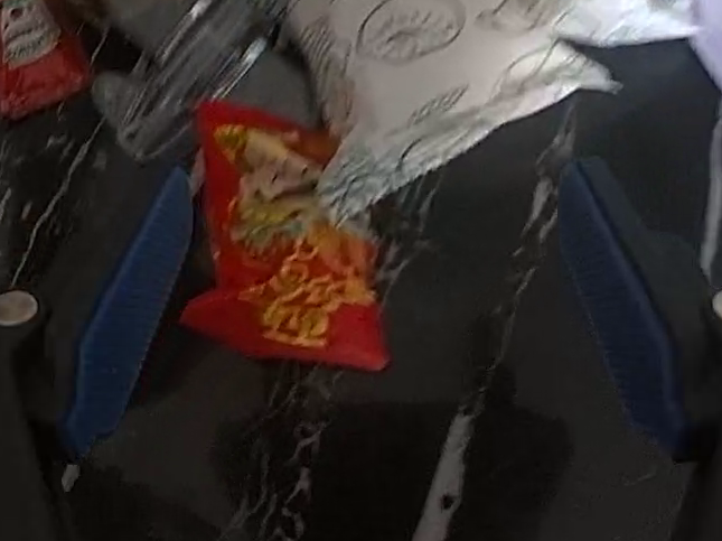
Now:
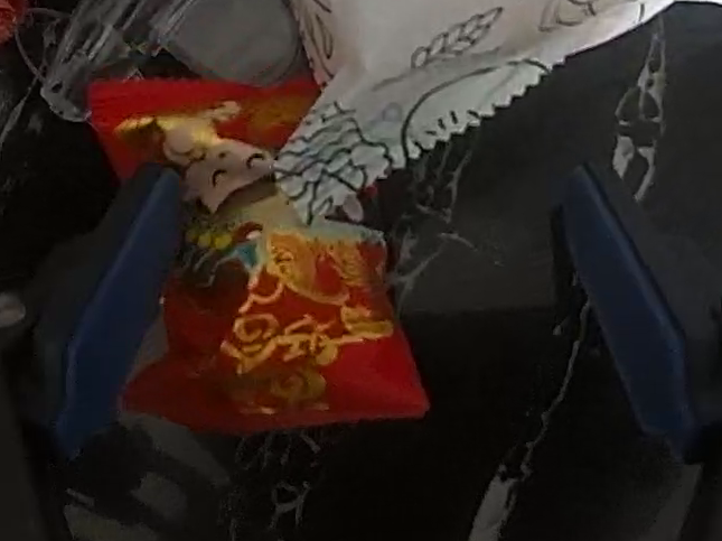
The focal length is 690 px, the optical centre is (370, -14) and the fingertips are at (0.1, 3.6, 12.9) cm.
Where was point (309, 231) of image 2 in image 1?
[337, 222]
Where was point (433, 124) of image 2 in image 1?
[417, 163]
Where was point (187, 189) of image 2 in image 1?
[252, 183]
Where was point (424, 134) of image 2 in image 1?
[411, 169]
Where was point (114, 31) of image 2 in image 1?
[178, 95]
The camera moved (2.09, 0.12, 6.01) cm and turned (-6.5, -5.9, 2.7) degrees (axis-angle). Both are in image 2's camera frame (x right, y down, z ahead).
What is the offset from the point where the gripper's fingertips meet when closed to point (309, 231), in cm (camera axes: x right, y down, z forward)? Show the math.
Same point in image 1: (337, 222)
Lens distortion: small
Without the rotation = (337, 222) rotated by (6.5, 5.9, -2.7) degrees = (417, 137)
Disparity in x = 417 - 309 = 108 px
Pixels from centre = 417 - 370 = 47 px
Depth = (focal length × move right - pixels from centre × move ahead) / disparity = (690 × 2.09 - 47 × 6.01) / 108 = (1442.1 - 282.47) / 108 = 1159.63 / 108 = 10.7 cm
Right of the camera ≈ -1.0 cm
Down from the camera ≈ 4.0 cm
From the fingertips = (right, down, depth) - fingertips = (-1.0, 4.0, 10.7) - (0.1, 3.6, 12.9) = (-1.1, 0.4, -2.2) cm
Between the fingers? yes
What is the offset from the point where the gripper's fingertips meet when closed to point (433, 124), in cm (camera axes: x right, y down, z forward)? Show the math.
Same point in image 1: (417, 163)
Lens distortion: small
Without the rotation = (417, 163) rotated by (6.5, 5.9, -2.7) degrees = (494, 79)
Disparity in x = 494 - 433 = 61 px
Pixels from centre = 494 - 370 = 124 px
Depth = (focal length × move right - pixels from centre × move ahead) / disparity = (690 × 2.09 - 124 × 6.01) / 61 = (1442.1 - 745.24) / 61 = 696.86 / 61 = 11.4 cm
Right of the camera = (x - centre x) × depth / focal length = (433 - 370) × 11.4 / 690 = 1.0 cm
Down from the camera = (y - centre y) × depth / focal length = (124 - (-14)) × 11.4 / 690 = 2.3 cm
From the fingertips = (right, down, depth) - fingertips = (1.0, 2.3, 11.4) - (0.1, 3.6, 12.9) = (0.9, -1.3, -1.5) cm
Between the fingers? maybe
